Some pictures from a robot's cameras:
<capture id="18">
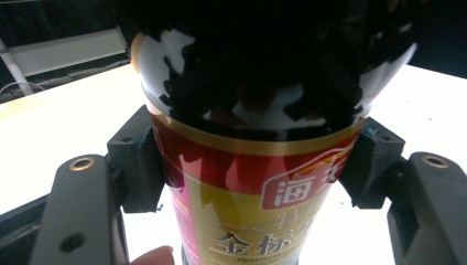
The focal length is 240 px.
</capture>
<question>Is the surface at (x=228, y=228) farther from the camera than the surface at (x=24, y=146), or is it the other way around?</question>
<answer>The surface at (x=24, y=146).</answer>
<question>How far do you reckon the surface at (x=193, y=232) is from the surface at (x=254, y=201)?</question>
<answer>Around 0.036 m.</answer>
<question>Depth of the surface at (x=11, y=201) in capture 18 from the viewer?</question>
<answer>Around 0.177 m.</answer>
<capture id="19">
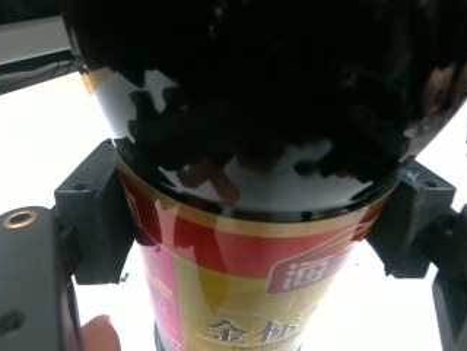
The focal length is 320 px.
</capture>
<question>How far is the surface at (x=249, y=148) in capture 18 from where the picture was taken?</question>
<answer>Around 0.061 m.</answer>
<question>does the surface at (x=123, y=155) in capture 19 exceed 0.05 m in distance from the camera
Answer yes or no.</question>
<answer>Yes.</answer>
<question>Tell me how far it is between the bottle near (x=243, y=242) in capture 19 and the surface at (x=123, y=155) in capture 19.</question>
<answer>Around 0.032 m.</answer>
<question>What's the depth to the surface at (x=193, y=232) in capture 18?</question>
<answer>Around 0.093 m.</answer>
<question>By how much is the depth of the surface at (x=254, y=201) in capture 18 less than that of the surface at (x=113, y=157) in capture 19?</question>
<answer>0.021 m.</answer>
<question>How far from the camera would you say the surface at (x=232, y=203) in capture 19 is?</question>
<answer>Around 0.062 m.</answer>
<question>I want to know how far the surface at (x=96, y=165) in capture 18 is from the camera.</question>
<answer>Around 0.074 m.</answer>
